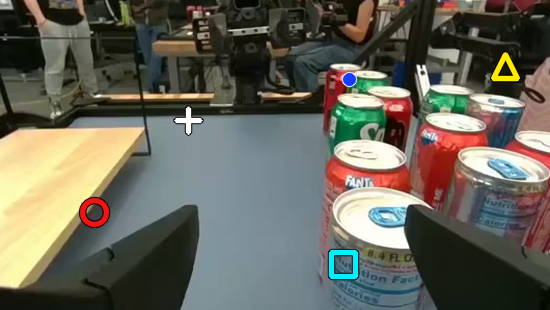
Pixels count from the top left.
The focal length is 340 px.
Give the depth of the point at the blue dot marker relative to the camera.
About 56.2 cm
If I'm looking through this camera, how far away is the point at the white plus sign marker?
About 71.0 cm
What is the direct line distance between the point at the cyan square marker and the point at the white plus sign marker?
About 60.1 cm
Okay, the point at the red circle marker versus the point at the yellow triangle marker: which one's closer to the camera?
The point at the red circle marker
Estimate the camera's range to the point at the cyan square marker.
About 16.5 cm
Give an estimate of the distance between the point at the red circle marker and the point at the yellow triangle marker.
About 85.0 cm
